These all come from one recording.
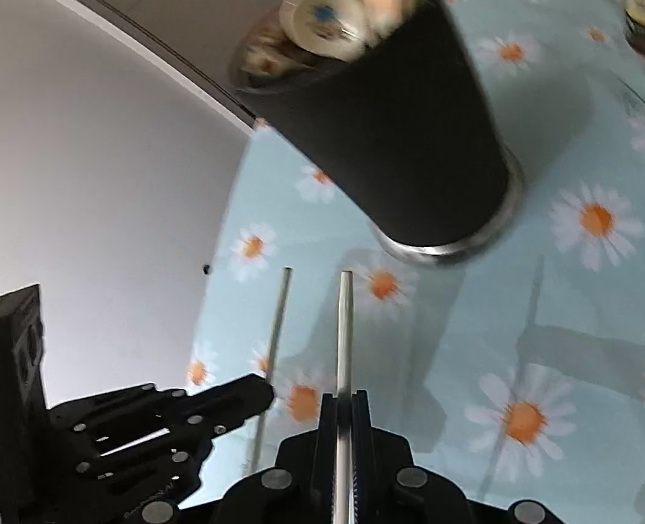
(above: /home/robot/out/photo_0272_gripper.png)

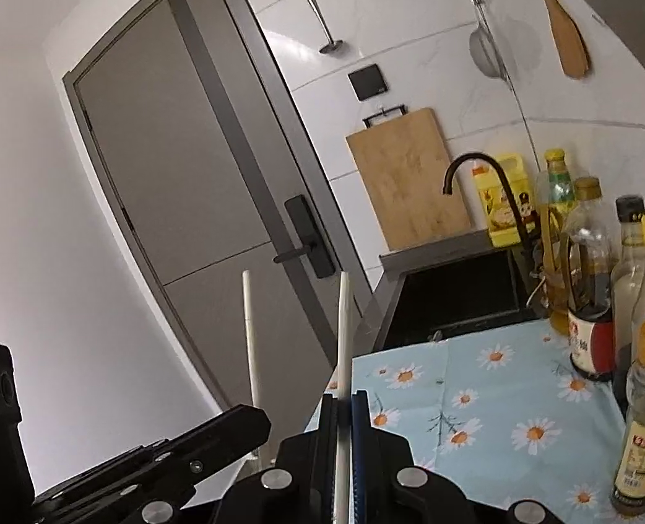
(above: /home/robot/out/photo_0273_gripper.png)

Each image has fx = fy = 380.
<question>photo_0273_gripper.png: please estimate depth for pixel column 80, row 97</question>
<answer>~1.312 m.</answer>
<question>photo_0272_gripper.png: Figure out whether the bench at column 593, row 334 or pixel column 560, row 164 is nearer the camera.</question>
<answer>The bench at column 593, row 334.</answer>
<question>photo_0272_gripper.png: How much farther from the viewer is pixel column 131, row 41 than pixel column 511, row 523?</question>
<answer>~1.206 m.</answer>
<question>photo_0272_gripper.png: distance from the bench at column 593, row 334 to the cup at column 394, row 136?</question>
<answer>~0.154 m.</answer>
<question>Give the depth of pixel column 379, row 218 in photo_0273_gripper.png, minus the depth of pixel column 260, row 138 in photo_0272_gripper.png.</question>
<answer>0.663 m.</answer>
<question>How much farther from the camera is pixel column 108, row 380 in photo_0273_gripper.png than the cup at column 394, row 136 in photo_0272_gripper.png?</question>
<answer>1.115 m.</answer>
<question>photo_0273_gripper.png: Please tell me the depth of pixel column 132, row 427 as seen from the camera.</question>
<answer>~1.287 m.</answer>
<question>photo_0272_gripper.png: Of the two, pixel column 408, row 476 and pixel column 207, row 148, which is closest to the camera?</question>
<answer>Pixel column 408, row 476.</answer>
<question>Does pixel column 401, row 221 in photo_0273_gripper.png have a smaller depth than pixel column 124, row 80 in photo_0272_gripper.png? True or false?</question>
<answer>True.</answer>
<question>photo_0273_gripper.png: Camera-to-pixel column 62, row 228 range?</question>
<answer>~1.259 m.</answer>
